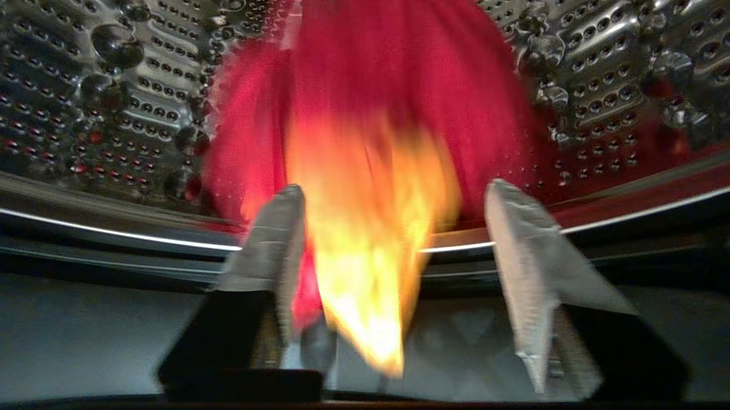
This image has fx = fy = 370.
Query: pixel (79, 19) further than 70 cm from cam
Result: No
